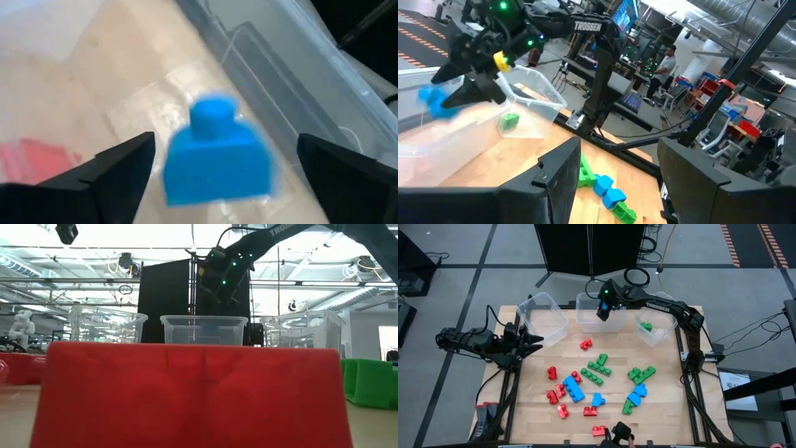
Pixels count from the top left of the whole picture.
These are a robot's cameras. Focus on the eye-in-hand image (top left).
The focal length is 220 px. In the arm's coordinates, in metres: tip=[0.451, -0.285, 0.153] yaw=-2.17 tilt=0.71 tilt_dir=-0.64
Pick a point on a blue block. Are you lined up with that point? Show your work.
Blue block: at (217, 155)
Where the gripper would land if lowered straight down: (230, 140)
Offset right in the picture ≈ -0.006 m
Offset up in the picture ≈ -0.008 m
Picture right, in the arm's axes = (cos(yaw), sin(yaw)) = (cos(-2.17), sin(-2.17)) = (-0.564, -0.826)
Picture up, in the arm's axes = (-sin(yaw), cos(yaw)) = (0.826, -0.564)
Move = offset right × picture right + offset up × picture up = -0.006 × (-0.564, -0.826) + (-0.008) × (0.826, -0.564) = (-0.003, 0.009) m
New position = tip + move = (0.451, -0.285) + (-0.003, 0.009) = (0.448, -0.276) m
Length of the move = √((-0.003)² + 0.009²) = 0.009 m
Lined up (within 0.02 m)? 0.009 < 0.02, so yes
